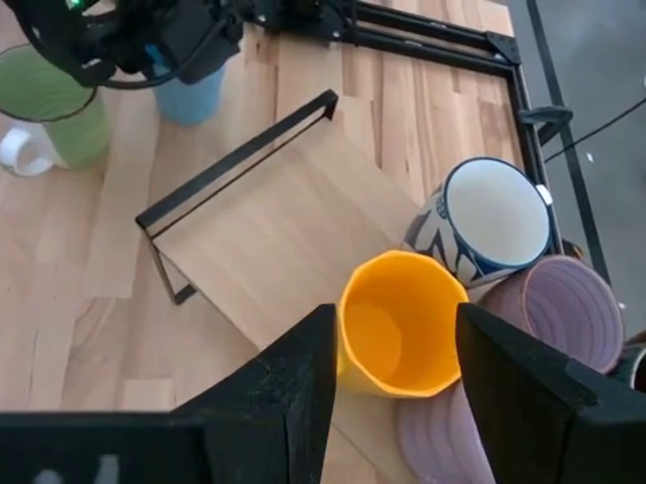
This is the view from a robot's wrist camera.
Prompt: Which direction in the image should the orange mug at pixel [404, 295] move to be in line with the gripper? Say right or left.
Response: Left.

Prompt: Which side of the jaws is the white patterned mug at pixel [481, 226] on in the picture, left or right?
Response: Right.

